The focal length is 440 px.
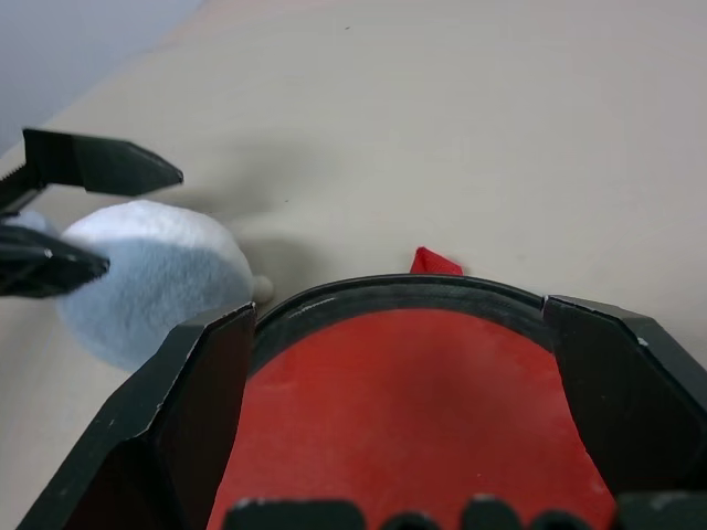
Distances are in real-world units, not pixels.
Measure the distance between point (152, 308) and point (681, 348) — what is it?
0.527 feet

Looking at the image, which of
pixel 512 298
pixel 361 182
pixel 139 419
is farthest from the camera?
pixel 361 182

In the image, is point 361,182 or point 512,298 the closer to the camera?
point 512,298

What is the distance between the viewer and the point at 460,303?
17.0 centimetres

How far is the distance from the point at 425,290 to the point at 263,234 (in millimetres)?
110

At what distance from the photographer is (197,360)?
0.069 meters

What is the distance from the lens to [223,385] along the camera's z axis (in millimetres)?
79

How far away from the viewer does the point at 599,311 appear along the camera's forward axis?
80 millimetres

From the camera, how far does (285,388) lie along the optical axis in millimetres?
171

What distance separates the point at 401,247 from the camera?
20.6cm

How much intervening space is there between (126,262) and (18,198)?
0.270 ft

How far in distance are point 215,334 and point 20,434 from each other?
0.678 feet

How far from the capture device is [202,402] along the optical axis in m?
0.070

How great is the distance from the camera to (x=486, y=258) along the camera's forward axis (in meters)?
0.186

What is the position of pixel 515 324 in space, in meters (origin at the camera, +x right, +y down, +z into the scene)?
(0.061, 0.022, 0.157)

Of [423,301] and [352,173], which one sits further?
[352,173]

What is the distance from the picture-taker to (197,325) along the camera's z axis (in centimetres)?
7.9

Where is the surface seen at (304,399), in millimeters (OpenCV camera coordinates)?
(-17, 51, 166)

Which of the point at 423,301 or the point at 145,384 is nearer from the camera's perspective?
the point at 145,384

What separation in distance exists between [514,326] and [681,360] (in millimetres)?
92

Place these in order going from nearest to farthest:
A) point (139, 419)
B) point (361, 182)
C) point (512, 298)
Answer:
point (139, 419)
point (512, 298)
point (361, 182)

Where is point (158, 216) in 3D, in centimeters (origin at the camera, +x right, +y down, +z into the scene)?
(-7.6, -1.9, 17.3)

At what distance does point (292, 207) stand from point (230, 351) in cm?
17.9
